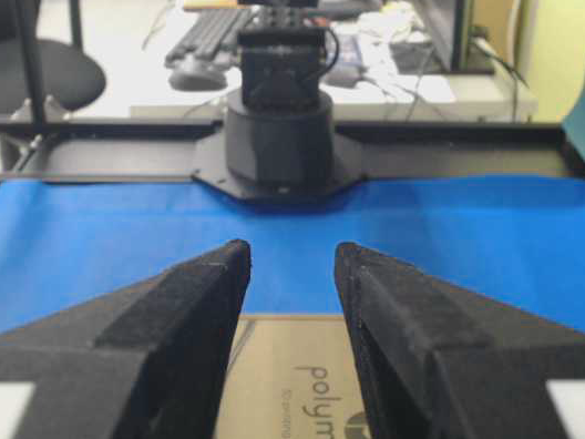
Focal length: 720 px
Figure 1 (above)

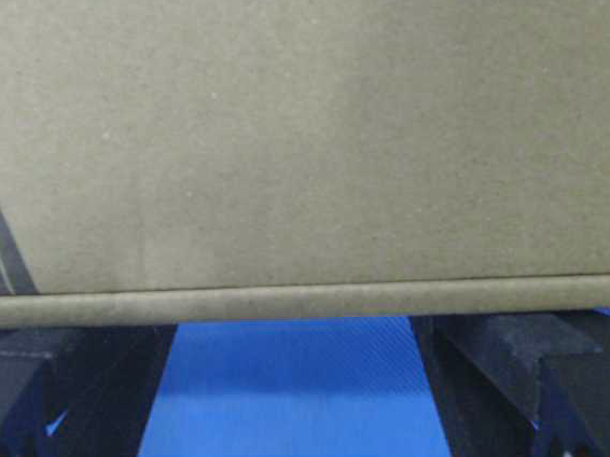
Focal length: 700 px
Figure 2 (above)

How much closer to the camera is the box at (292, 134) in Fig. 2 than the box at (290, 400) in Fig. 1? 35.0 cm
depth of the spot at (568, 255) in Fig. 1 ~60.9 cm
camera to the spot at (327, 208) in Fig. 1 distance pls ~67.7 cm
